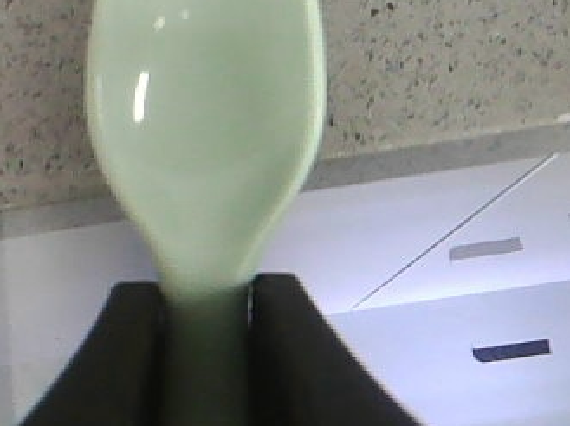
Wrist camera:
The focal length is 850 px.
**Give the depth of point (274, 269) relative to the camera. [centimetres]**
48.5cm

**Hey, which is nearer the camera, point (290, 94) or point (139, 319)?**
point (139, 319)

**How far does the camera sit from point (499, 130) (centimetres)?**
27.9cm

